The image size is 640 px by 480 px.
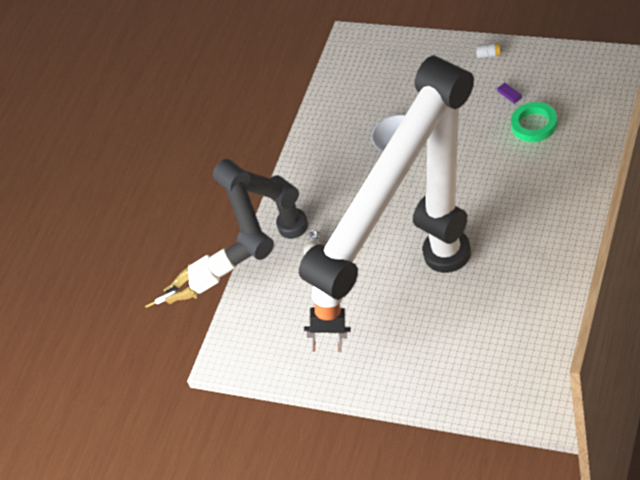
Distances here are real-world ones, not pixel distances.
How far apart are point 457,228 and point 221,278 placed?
1.304m

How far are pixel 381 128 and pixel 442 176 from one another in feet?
1.737

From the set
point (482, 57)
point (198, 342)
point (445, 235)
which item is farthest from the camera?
point (198, 342)

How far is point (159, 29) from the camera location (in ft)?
17.102

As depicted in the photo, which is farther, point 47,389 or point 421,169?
point 47,389

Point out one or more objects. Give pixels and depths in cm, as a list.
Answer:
- battery [488, 50]: 378.8 cm

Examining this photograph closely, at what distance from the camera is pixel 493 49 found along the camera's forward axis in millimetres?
3786

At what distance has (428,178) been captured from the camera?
3244 mm

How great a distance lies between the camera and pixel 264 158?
4.734 meters

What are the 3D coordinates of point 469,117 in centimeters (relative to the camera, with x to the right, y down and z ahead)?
(37.8, -30.9, 369.7)

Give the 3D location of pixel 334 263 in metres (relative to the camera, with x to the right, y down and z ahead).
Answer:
(0.030, 0.049, 3.028)

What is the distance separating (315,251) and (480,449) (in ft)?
3.676

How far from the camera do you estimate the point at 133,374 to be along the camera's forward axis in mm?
4308

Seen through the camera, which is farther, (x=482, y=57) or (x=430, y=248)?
(x=482, y=57)

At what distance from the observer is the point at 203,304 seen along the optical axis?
4.417 metres

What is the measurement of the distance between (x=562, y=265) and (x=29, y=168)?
86.58 inches

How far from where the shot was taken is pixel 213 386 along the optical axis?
10.999ft

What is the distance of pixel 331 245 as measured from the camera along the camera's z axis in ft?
10.007
